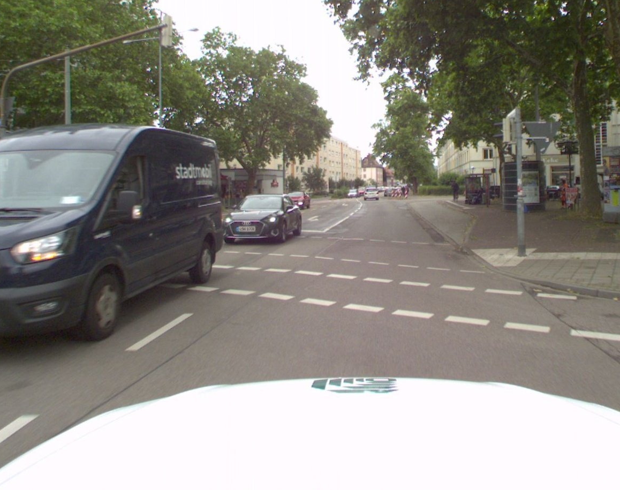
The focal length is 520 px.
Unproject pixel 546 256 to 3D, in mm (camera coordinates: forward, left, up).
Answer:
(11382, -5300, -250)

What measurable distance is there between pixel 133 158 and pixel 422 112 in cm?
3407

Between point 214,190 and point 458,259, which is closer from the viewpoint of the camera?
point 214,190

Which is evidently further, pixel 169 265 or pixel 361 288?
pixel 361 288

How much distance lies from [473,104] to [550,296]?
24456mm

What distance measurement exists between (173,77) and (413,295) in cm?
3307

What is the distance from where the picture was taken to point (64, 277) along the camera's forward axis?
5102 mm

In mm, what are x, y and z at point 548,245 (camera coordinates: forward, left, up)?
(13476, -6326, -5)

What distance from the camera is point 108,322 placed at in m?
5.71

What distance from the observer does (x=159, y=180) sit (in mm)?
7100

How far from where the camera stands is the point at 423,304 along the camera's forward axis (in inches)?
283

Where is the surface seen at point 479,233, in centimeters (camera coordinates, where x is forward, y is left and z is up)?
(1698, -564, 40)

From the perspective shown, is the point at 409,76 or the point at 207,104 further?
the point at 207,104

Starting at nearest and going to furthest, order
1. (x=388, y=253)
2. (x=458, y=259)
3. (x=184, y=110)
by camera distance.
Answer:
1. (x=458, y=259)
2. (x=388, y=253)
3. (x=184, y=110)

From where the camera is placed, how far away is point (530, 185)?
26864 mm

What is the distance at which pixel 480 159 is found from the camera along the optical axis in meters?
72.2

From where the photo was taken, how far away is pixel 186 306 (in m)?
7.29

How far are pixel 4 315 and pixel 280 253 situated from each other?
28.4 ft

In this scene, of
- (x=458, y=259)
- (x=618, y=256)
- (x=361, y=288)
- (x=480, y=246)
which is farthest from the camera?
(x=480, y=246)

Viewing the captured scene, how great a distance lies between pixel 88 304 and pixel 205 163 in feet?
12.8

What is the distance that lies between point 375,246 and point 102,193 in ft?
30.2

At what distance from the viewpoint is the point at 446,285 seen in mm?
8699

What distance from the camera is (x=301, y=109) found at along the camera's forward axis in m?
52.0
